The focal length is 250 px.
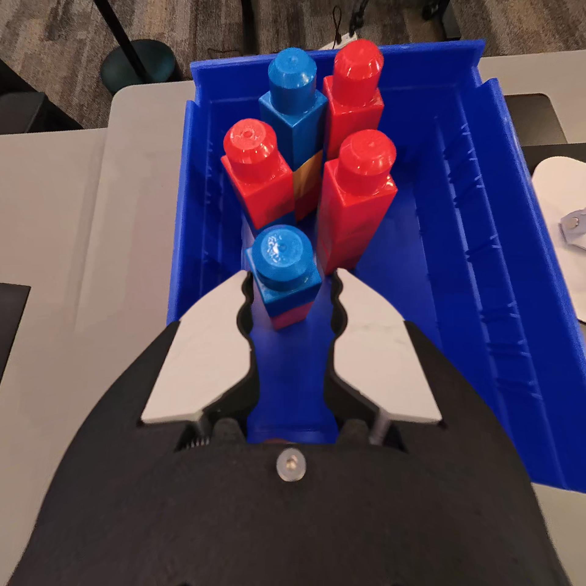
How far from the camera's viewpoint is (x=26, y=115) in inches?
17.50

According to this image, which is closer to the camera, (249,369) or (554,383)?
(249,369)

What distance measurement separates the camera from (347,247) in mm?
186

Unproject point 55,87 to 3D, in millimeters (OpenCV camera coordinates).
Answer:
(-1244, -1076, 1287)

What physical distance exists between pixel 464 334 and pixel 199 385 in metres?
0.20

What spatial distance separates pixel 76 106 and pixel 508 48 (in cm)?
222.1

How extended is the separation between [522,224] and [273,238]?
0.15 m

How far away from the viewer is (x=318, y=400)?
216 millimetres

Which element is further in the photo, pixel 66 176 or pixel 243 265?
pixel 66 176

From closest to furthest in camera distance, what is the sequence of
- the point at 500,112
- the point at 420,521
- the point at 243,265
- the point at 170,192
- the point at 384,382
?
the point at 420,521
the point at 384,382
the point at 500,112
the point at 243,265
the point at 170,192

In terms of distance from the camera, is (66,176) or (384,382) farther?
(66,176)

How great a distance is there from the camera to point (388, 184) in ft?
0.44

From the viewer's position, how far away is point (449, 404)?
6.4 cm

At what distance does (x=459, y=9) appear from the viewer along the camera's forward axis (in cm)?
133.6

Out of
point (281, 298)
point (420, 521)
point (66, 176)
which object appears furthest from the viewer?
point (66, 176)

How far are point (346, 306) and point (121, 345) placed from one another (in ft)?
0.77

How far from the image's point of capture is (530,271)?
144mm

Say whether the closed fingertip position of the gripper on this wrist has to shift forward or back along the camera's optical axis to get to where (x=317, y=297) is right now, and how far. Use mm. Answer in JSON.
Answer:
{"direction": "forward", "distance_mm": 95}

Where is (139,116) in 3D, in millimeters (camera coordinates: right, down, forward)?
(-188, -217, 303)

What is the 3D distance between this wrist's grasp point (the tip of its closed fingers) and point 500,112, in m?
0.17

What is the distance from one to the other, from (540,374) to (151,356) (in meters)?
0.20

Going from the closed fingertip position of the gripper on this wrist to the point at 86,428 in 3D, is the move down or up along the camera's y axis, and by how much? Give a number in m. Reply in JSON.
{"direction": "down", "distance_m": 0.043}

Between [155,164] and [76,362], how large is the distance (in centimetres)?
22.4

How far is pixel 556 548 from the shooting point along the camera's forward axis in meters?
0.18

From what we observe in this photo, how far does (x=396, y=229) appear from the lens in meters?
0.25

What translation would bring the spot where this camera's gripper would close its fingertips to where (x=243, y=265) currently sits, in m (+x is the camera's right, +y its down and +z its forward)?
(-0.049, -0.018, 0.105)

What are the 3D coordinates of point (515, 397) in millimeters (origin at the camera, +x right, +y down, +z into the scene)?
(139, 65, 154)
